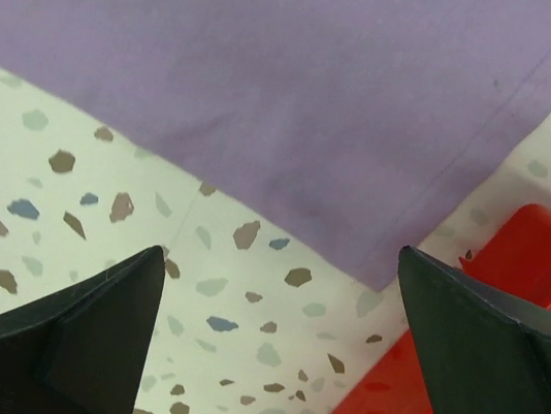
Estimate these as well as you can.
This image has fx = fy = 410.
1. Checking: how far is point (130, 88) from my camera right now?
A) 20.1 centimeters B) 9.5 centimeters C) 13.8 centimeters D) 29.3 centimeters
A
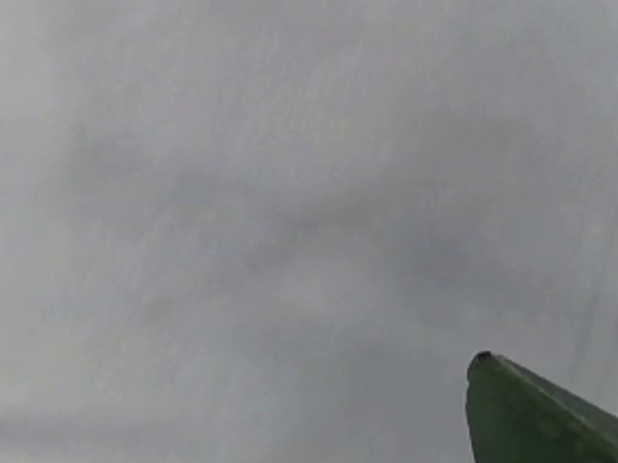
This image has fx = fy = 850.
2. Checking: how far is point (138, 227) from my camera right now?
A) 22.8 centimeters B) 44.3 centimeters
A
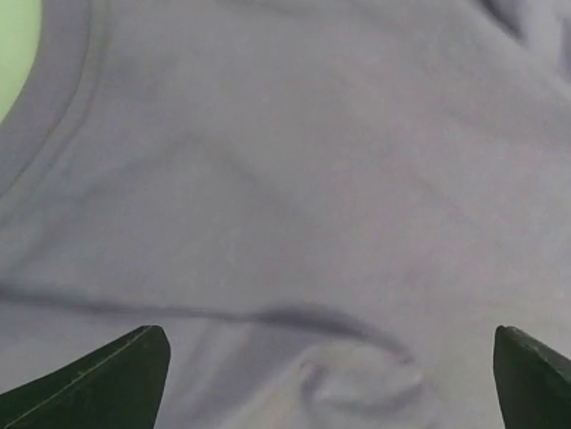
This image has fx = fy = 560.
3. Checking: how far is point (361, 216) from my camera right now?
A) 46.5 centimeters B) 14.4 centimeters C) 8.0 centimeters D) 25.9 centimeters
D
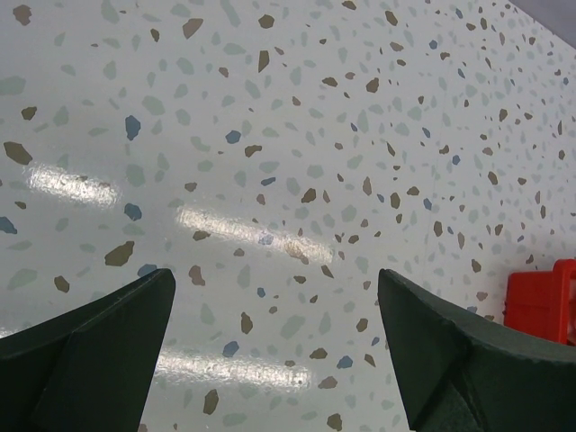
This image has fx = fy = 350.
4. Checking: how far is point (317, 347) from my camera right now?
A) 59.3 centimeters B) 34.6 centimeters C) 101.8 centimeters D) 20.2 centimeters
B
